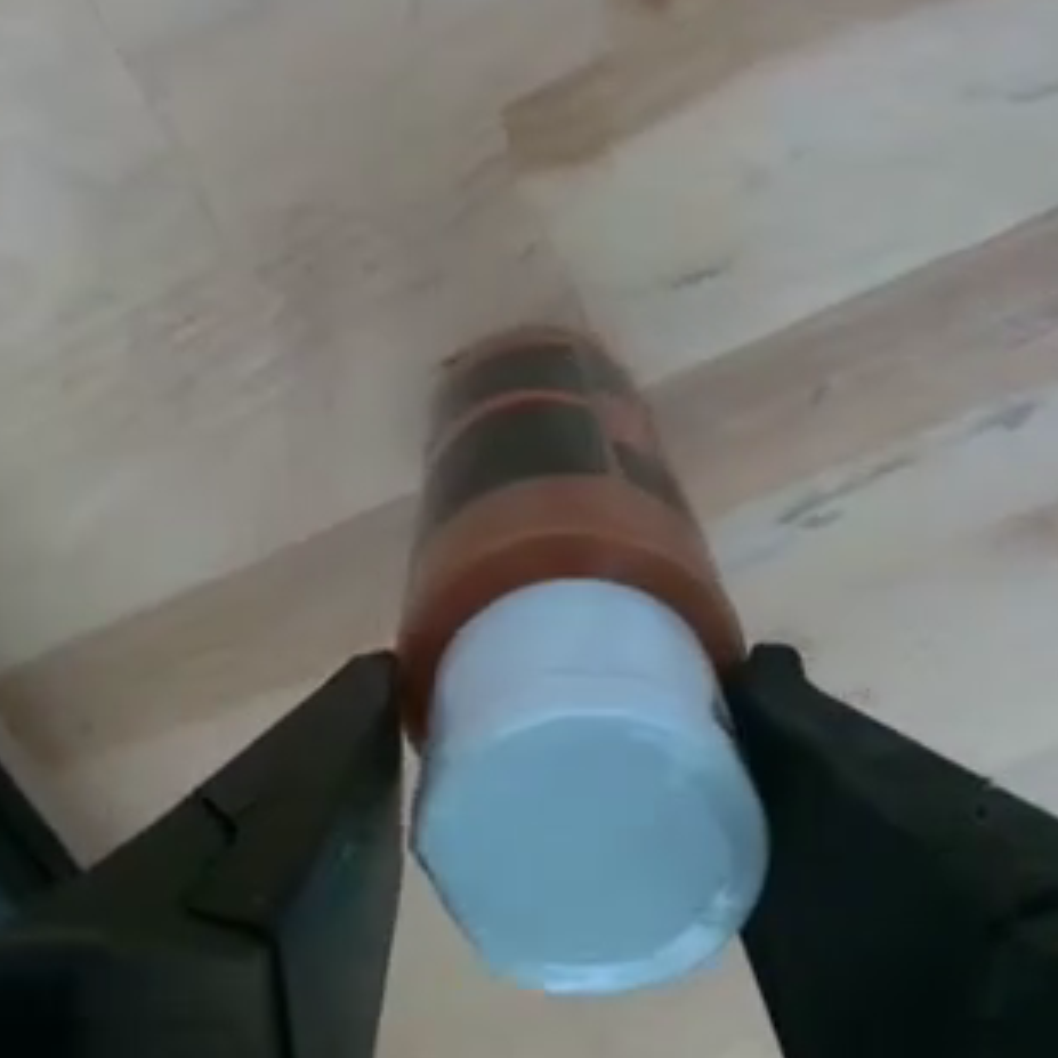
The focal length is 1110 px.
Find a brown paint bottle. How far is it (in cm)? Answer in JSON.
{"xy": [590, 840], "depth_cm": 8.2}
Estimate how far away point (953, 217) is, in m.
0.153
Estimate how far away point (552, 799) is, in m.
0.081
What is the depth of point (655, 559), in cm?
9.9
